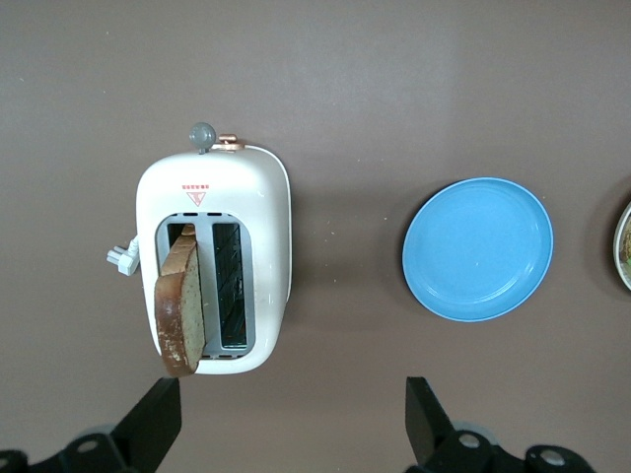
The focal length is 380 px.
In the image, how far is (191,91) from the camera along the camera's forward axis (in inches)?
18.50

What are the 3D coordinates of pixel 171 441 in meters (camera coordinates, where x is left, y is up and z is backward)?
(0.054, -0.073, -0.138)

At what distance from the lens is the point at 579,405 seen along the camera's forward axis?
591 mm

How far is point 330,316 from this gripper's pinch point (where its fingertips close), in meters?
0.391

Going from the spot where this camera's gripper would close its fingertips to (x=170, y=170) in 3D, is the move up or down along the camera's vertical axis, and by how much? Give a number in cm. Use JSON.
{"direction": "up", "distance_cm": 12.4}

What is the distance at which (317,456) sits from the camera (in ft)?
2.029

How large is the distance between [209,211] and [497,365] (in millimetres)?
483

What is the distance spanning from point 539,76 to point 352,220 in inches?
11.43

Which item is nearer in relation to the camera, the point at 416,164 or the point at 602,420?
the point at 416,164

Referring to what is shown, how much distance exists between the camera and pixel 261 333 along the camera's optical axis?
0.377 meters

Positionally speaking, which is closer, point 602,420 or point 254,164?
point 254,164

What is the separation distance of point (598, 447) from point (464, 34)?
0.663 m

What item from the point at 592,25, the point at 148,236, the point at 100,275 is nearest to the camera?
the point at 148,236

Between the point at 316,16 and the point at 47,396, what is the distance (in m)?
0.673

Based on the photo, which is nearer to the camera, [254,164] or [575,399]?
[254,164]

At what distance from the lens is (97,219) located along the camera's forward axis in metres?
0.513

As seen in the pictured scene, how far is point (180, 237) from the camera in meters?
0.358

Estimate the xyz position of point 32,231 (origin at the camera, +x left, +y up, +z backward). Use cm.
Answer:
(39.2, 1.3, -51.7)

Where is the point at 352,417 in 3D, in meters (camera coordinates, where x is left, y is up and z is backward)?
(-0.053, -0.278, -0.598)

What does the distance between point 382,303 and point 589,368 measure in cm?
33.7

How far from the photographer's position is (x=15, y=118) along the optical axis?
47.8 cm

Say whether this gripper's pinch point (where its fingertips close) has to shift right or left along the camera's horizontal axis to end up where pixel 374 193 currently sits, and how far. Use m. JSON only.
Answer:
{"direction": "right", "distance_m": 0.083}

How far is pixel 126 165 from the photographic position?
1.620 ft

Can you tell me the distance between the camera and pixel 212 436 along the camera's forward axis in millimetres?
607

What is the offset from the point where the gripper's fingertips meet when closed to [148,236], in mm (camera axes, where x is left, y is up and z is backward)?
(147, 67, -187)

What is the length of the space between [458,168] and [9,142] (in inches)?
22.85

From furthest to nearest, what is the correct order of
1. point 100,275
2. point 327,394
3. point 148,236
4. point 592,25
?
1. point 327,394
2. point 100,275
3. point 592,25
4. point 148,236
